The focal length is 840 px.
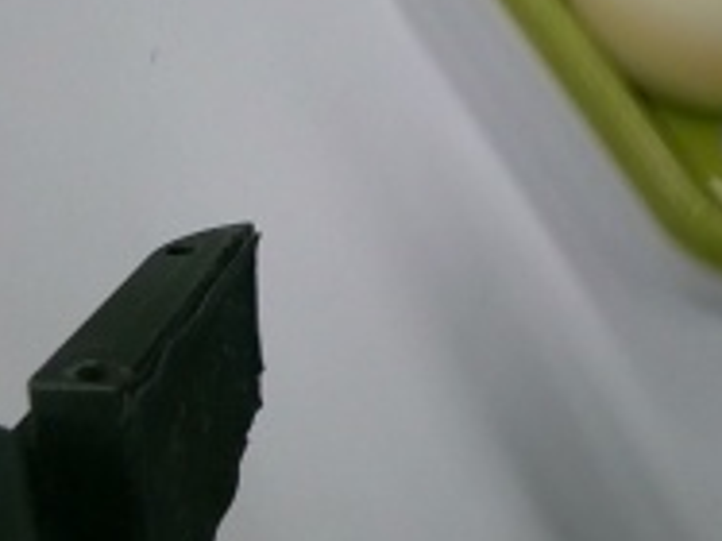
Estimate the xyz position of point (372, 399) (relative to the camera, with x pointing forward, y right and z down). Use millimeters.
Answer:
(176, 3, 26)

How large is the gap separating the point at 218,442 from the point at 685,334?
115 millimetres

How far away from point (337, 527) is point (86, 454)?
0.367 feet

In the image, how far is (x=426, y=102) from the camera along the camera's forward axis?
0.19 meters

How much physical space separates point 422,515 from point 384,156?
7.6cm

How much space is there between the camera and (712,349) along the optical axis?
0.16 meters

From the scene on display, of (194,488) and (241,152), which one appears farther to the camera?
(241,152)

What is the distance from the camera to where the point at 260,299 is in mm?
185

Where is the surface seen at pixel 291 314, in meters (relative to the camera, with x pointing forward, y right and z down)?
(0.183, -0.014, 0.009)

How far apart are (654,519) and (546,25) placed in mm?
96

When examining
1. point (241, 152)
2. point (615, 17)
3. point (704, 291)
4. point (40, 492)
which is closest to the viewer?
point (40, 492)

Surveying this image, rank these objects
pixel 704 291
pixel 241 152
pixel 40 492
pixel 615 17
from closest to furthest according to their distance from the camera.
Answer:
pixel 40 492 < pixel 615 17 < pixel 704 291 < pixel 241 152

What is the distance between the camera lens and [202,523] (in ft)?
0.26

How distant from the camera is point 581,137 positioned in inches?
7.05

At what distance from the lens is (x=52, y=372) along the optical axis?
0.07m

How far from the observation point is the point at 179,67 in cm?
20.2

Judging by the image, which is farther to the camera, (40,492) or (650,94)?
(650,94)

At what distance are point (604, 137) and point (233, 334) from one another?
0.09 metres

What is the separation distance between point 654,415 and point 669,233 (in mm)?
43

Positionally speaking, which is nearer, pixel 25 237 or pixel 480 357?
pixel 480 357

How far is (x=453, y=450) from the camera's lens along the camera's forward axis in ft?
0.56

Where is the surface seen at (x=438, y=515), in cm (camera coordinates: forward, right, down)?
(16.8, 1.6, 4.8)

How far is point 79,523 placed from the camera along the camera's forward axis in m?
0.07
